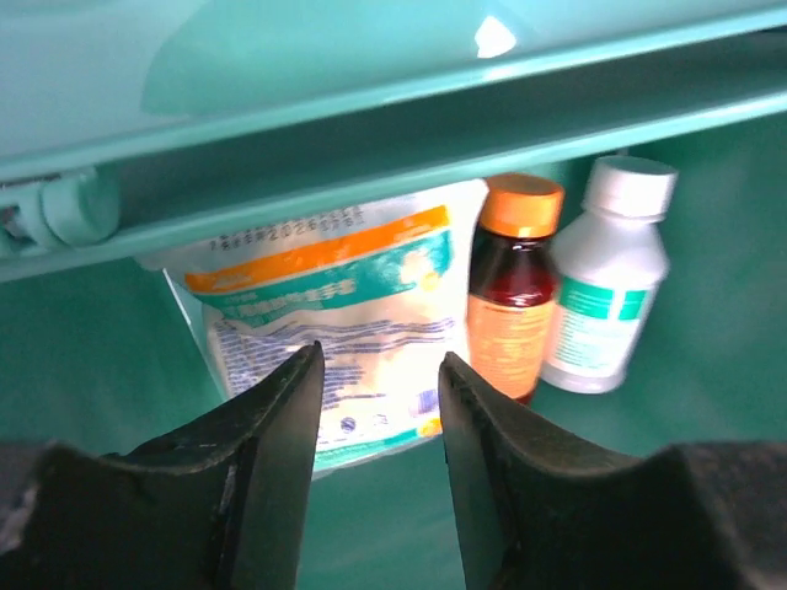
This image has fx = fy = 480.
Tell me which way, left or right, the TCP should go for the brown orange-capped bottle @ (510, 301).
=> Right
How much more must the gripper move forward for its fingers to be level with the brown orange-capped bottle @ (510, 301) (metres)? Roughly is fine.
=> ~0.04 metres
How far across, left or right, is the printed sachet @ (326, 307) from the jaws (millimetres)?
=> 16 millimetres left
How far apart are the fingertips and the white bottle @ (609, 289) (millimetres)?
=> ~102 millimetres
